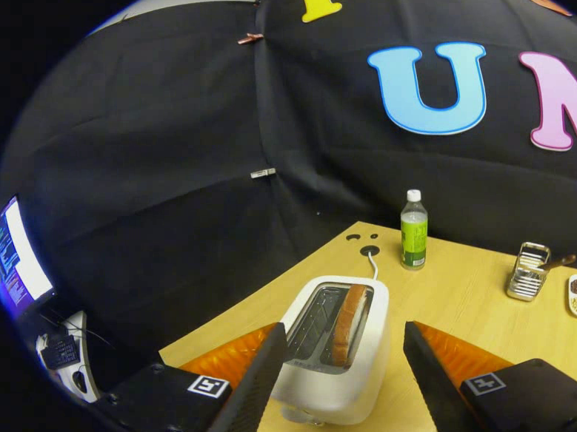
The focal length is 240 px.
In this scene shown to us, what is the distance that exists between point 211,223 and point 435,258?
736mm

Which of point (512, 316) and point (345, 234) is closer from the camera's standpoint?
point (512, 316)

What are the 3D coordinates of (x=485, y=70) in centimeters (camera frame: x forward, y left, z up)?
(32.4, -41.9, 42.2)

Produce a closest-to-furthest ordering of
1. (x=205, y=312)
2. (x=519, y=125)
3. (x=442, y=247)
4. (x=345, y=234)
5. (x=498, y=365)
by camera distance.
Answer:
(x=498, y=365), (x=519, y=125), (x=442, y=247), (x=345, y=234), (x=205, y=312)

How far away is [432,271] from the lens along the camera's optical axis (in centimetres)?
46.9

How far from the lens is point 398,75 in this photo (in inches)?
19.73

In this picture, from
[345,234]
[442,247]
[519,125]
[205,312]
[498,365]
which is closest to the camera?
[498,365]

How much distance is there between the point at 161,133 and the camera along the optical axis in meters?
0.711

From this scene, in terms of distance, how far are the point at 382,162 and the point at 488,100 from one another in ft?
1.225

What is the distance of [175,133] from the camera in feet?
2.422

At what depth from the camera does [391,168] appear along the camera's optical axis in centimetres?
64.8

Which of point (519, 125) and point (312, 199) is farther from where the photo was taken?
point (312, 199)

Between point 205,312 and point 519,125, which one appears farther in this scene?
point 205,312

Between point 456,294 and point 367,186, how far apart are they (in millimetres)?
472

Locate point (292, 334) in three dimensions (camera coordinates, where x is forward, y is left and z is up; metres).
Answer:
(0.238, 0.003, -0.148)

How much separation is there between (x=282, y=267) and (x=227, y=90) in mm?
857

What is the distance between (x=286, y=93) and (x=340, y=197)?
506mm

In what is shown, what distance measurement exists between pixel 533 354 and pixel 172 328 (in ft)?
3.611

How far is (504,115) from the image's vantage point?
0.346m

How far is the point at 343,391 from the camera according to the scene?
0.150 meters

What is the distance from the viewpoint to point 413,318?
36.2 centimetres

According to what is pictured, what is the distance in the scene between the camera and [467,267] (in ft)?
1.444

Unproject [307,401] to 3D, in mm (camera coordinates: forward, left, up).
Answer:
(149, -2, -179)
